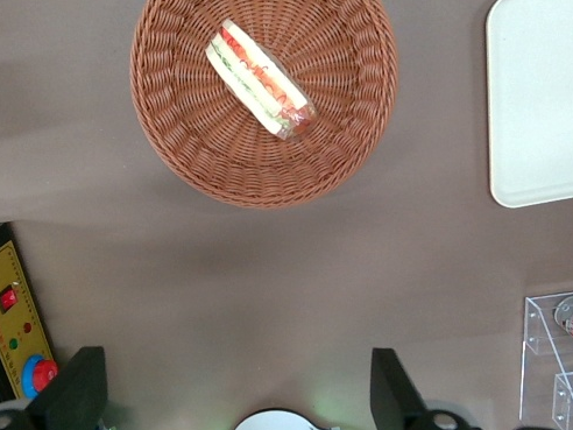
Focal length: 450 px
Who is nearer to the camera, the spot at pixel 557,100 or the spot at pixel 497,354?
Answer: The spot at pixel 557,100
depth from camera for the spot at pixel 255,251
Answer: 62.0 cm
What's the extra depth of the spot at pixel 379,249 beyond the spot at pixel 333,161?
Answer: 8.2 cm
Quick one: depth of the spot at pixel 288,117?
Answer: 43.6 cm
